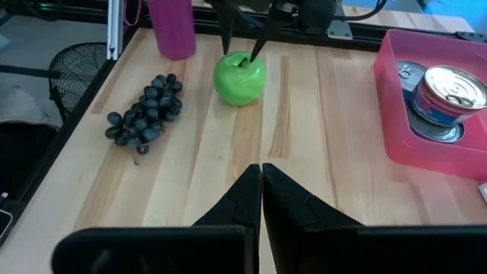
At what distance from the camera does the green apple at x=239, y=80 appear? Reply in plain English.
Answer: The distance between the lens and the green apple at x=239, y=80 is 35.4 cm.
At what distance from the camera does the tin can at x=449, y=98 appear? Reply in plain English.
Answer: The distance between the lens and the tin can at x=449, y=98 is 32.8 cm.
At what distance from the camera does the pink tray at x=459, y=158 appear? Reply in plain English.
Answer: The distance between the lens and the pink tray at x=459, y=158 is 31.3 cm.
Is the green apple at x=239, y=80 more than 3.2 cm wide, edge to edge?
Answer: Yes.
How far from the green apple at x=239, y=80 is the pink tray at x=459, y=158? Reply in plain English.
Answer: Measured in 3D, the distance from the pink tray at x=459, y=158 to the green apple at x=239, y=80 is 30.4 cm.
